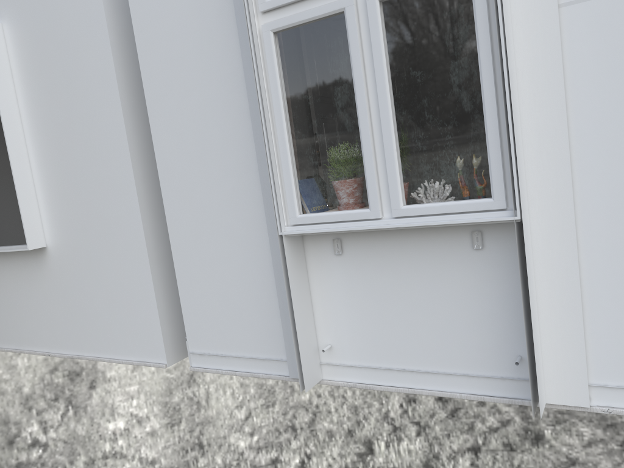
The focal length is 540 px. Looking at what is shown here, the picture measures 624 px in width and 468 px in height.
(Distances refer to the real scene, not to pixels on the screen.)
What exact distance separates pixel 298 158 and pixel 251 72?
0.53 metres

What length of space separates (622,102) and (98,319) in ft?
10.7

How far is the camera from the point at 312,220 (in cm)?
250

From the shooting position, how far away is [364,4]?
2.22 meters

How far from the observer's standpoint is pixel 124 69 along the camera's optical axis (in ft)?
10.5

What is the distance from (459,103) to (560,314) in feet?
3.02

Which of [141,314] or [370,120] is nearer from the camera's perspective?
[370,120]

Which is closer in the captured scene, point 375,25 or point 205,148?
point 375,25

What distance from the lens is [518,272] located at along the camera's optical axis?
221 cm

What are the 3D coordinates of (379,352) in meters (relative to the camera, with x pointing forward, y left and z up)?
(2.60, -0.33, -0.58)

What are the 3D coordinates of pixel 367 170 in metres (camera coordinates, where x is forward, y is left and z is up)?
(2.31, -0.24, 0.26)

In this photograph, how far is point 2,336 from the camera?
430cm

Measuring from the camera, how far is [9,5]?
3.53 meters

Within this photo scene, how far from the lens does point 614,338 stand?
2.07m

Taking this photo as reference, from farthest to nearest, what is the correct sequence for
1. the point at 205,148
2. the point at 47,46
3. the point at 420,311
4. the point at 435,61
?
1. the point at 47,46
2. the point at 205,148
3. the point at 420,311
4. the point at 435,61

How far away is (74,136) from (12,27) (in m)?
0.88

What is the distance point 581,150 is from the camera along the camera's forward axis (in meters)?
2.02

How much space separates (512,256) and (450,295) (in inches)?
12.7

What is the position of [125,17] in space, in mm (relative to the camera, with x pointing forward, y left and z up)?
(3243, 1121, 1285)

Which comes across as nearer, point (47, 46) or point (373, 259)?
point (373, 259)

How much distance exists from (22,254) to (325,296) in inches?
99.5

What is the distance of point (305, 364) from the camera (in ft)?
8.73

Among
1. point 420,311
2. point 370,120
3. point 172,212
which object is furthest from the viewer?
point 172,212
